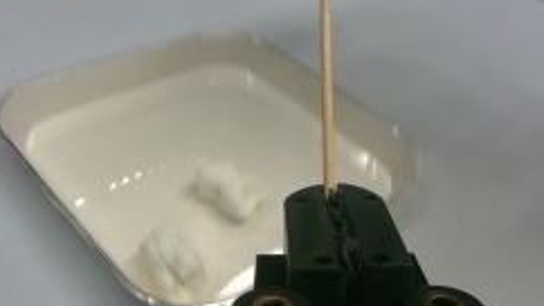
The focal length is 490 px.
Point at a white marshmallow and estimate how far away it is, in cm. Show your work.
Position in the image: (228, 190)
Edges: (200, 168), (255, 210)
Span in the image = √((255 − 200)² + (210 − 168)²) = 69 px
Actual span ≈ 3.1 cm
Depth = focal length × actual span / span in the image = 490 × 3.1 / 69 = 22.0 cm
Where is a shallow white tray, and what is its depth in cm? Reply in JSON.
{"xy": [115, 124], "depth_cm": 24.1}
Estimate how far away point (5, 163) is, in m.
0.21
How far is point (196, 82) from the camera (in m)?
0.28
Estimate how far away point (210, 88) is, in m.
0.27
